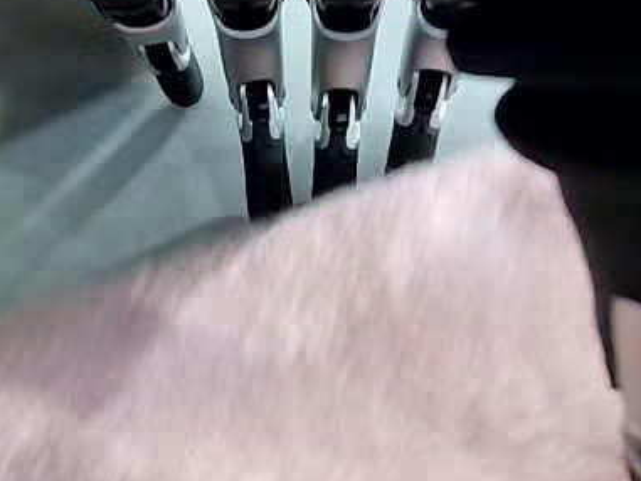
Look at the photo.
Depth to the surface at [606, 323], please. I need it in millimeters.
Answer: Approx. 74 mm
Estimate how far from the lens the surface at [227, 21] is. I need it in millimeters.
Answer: Approx. 123 mm
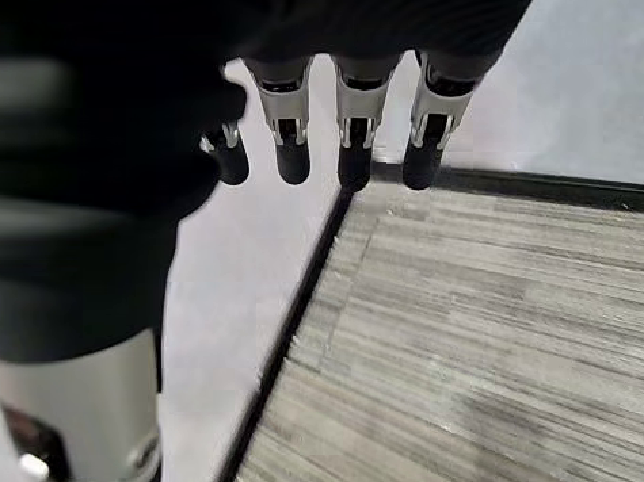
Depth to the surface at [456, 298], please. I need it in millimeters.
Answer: Approx. 692 mm
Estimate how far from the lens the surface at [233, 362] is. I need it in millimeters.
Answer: Approx. 681 mm
